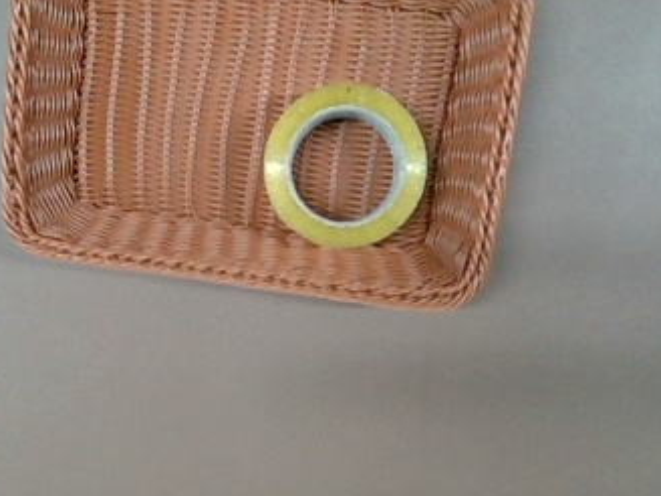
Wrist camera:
> How far apart are the spot at [5, 216] and the spot at [486, 357] in real space, point to point? Don't use digits.
thirty-eight centimetres
> Could you work out the distance between the spot at [389, 295] and the spot at [202, 261]? Don't use digits.
fourteen centimetres
> Please tell me the depth of the tape as seen from the camera. Don't use digits. Not visible? Then just say "NOT_FOUND".
sixty-one centimetres
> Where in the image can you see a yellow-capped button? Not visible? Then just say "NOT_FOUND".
NOT_FOUND
